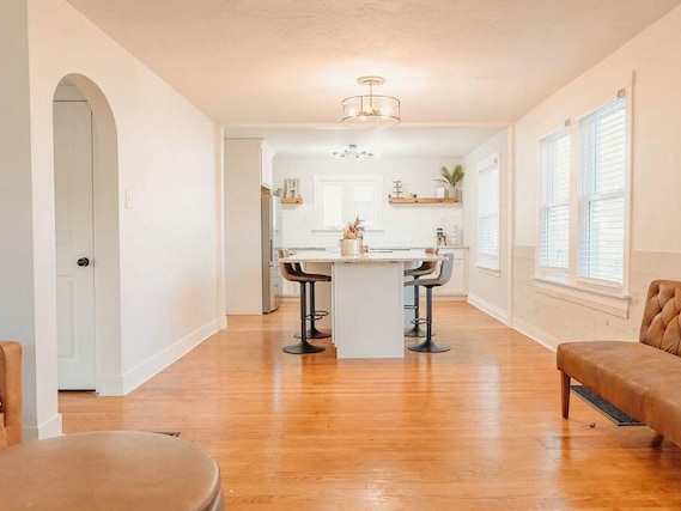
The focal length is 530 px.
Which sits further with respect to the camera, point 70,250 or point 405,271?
point 405,271

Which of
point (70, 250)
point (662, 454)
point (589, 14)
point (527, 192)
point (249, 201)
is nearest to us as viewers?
point (662, 454)

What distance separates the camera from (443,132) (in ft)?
22.3

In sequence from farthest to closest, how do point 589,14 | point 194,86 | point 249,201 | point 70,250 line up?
point 249,201 > point 194,86 > point 70,250 > point 589,14

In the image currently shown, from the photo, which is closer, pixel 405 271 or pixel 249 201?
pixel 405 271

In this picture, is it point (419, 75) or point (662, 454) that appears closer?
point (662, 454)

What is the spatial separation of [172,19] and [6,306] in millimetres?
1908

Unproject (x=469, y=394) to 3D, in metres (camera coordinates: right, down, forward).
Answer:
(0.88, 0.95, 3.59)

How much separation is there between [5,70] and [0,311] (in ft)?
3.95

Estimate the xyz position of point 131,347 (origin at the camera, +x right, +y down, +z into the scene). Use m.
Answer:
(-1.51, 0.66, 3.86)

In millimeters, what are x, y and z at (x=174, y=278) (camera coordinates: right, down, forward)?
(-1472, 201, 4739)

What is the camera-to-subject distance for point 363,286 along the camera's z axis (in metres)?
4.76

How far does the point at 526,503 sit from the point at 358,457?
0.80 m

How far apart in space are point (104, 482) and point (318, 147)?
23.4 feet

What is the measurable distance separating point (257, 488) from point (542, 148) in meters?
4.35

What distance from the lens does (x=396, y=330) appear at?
475 cm

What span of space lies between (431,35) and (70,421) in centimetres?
329

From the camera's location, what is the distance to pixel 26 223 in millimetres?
2696

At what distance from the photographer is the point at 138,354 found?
397 cm

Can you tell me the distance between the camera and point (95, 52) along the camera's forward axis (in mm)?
3391

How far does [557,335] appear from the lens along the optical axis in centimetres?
486

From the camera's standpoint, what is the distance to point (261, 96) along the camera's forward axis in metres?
4.99

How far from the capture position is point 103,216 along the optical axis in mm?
3639
